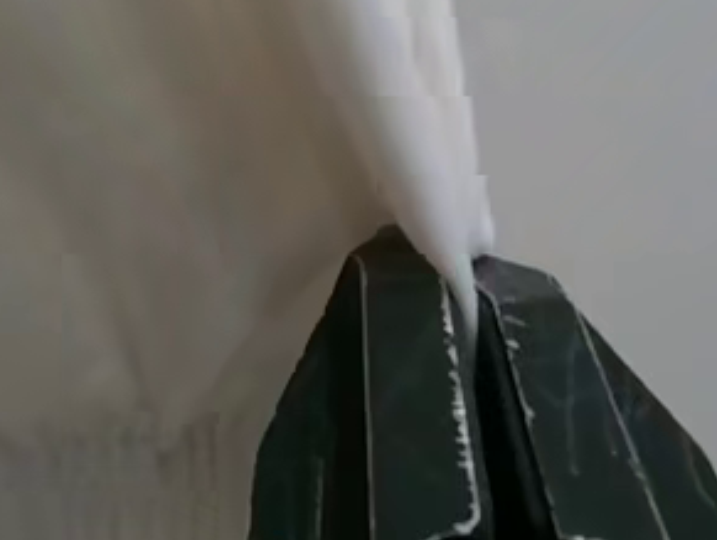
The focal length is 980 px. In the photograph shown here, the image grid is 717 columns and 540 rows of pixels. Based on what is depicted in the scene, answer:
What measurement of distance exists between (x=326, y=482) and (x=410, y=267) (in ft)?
0.065

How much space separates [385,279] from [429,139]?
0.012 m

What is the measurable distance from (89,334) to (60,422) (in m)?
0.011

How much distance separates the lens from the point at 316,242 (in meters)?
0.089

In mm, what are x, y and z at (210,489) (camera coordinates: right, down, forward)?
(-16, 23, 105)

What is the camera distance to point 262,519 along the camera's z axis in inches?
2.55

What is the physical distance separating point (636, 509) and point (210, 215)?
5.1cm

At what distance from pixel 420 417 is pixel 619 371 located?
0.63 inches

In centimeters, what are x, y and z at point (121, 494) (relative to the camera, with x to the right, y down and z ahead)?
(-2.6, 2.5, 11.0)

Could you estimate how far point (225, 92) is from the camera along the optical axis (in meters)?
0.090

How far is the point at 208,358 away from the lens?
0.101 meters

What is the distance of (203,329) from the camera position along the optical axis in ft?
0.328

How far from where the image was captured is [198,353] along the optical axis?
10.1 cm

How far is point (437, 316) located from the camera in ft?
0.242

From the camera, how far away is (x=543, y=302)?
75 mm

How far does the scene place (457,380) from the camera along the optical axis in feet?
0.227

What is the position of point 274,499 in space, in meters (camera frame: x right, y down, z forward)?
(-0.006, 0.015, 0.065)
